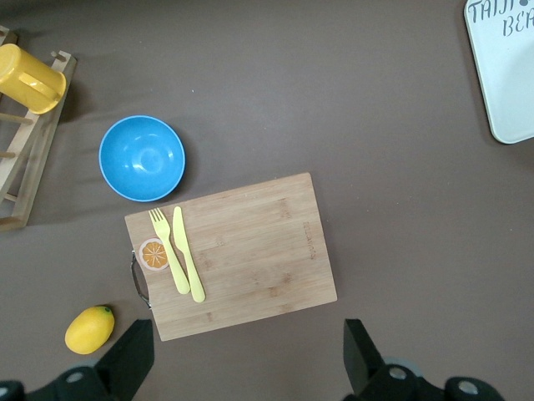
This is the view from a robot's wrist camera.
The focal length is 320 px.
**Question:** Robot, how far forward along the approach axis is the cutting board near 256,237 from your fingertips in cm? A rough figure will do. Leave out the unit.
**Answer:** 40

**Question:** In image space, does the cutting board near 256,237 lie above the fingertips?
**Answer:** yes

